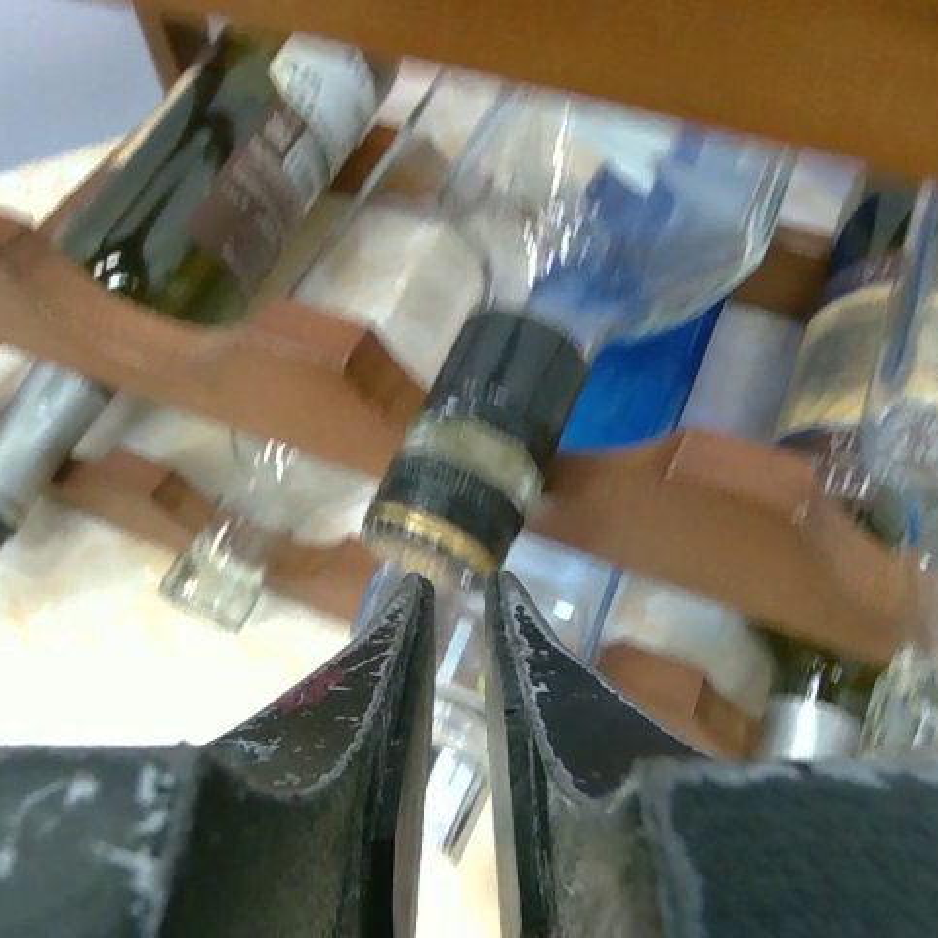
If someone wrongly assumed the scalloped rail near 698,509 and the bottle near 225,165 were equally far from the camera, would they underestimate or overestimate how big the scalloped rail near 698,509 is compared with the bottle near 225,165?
overestimate
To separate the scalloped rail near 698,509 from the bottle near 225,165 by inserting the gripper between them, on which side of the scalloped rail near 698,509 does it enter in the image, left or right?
left
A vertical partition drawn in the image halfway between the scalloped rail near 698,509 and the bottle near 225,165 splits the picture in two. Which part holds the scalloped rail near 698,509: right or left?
right
